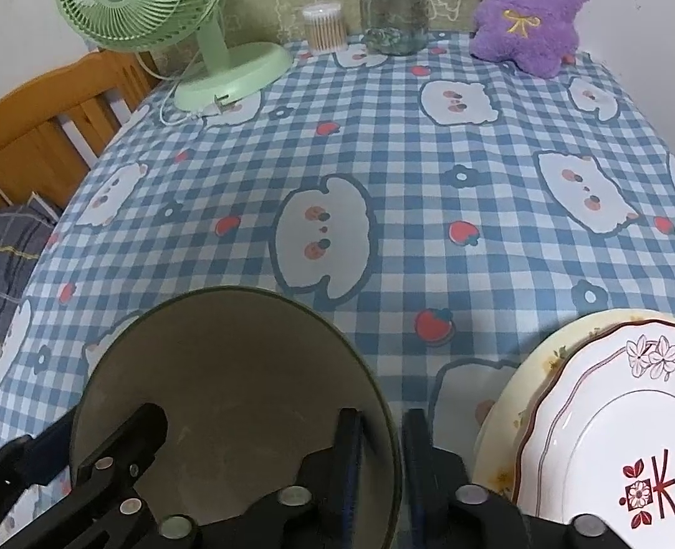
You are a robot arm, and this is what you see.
The z-distance from the camera to the surface at column 275, row 314 is 14.0 centimetres.
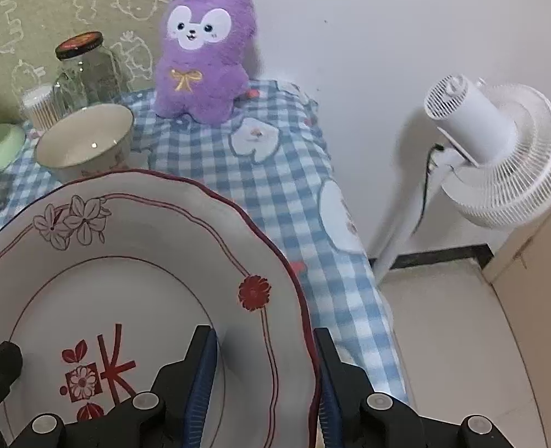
The z-distance from the camera to the surface at column 53, row 349 is 12.1 centimetres.
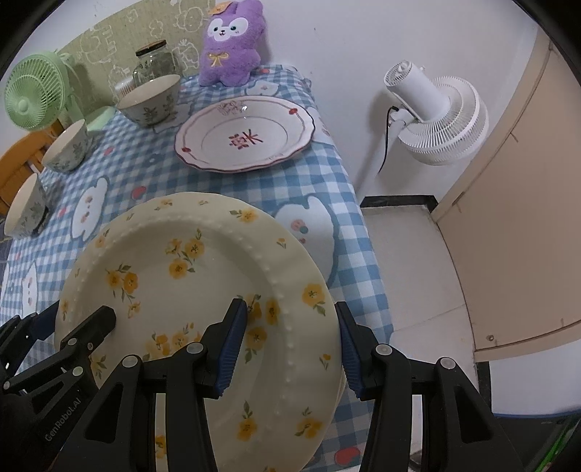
The z-distance from the camera to the surface at column 240, row 92 is 33.9 centimetres.
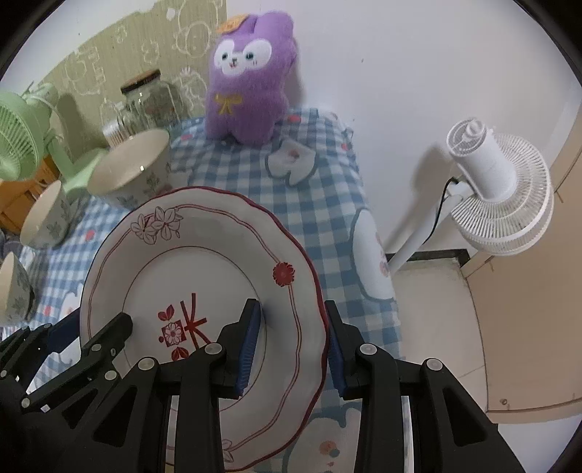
The z-distance from the camera to the surface at column 262, row 320 is 12.4 centimetres.
